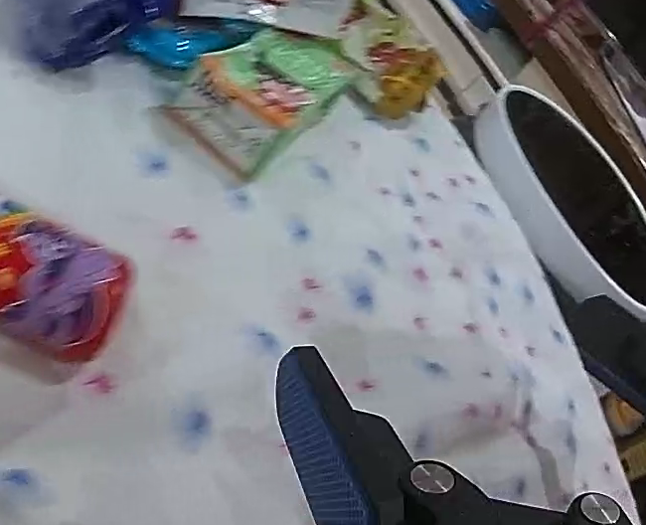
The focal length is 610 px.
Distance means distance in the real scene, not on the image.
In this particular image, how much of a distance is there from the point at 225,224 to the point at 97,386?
0.084 meters

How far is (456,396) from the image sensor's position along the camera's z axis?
0.829 feet

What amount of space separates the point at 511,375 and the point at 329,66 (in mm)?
170

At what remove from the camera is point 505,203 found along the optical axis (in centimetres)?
37.0

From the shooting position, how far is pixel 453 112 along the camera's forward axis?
3.951 ft

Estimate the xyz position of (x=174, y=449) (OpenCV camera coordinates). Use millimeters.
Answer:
(-39, 53, 164)

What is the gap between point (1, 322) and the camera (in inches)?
5.51

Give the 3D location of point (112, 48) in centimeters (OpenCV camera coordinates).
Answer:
(-7.9, -8.4, 21.7)

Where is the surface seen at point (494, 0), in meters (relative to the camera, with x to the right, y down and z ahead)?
(0.380, -0.505, 1.141)

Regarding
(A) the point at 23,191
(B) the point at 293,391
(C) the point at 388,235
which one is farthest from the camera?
(C) the point at 388,235

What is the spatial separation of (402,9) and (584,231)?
94.8 cm

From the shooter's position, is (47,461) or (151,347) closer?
(47,461)

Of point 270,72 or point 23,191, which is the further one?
point 270,72

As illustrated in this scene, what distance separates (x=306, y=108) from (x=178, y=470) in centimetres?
14.9

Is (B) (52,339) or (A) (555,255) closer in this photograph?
(B) (52,339)

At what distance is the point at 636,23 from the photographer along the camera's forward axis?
3.585 ft

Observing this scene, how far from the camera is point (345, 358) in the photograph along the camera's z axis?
0.225 m

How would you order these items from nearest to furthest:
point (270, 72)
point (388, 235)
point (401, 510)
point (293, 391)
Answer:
point (401, 510), point (293, 391), point (270, 72), point (388, 235)

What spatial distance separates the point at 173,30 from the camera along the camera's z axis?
24.6 cm

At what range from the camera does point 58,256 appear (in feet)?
0.472

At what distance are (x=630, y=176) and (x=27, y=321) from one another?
105.6 centimetres

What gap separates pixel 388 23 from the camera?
33.9cm

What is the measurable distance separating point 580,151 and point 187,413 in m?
0.442
